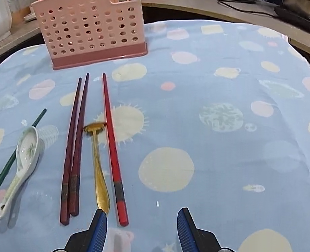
measured distance the gold spoon seen at (99,169) to the red chopstick seen at (114,153):
22 mm
the red chopstick seen at (114,153) distance from viewpoint:
205 mm
foreground pick, the pink perforated utensil holder seen at (92,28) vs the gold spoon seen at (99,169):
the gold spoon
camera range to the green chopstick seen at (1,176):
195 mm
distance the green chopstick seen at (1,176) to the pink perforated utensil holder seen at (92,28):
268 mm
